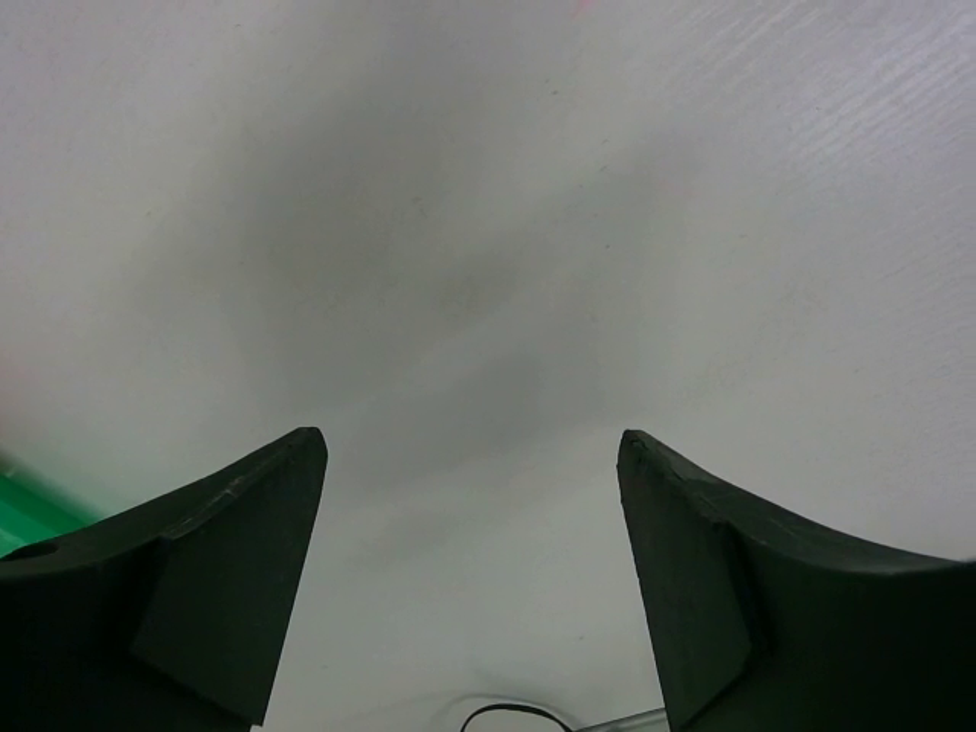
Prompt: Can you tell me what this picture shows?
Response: Two dark gripper fingers are open above a pale, mostly bare surface, with a bit of something green at the left edge and a thin dark curved object at the bottom.

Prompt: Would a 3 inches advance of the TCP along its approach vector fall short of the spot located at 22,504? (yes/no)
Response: no

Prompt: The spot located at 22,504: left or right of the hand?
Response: left

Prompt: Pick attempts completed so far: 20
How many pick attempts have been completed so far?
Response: 20 pick attempts

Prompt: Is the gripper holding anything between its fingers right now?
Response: No, there is nothing held between the fingers.

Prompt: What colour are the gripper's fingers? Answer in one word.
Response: Black

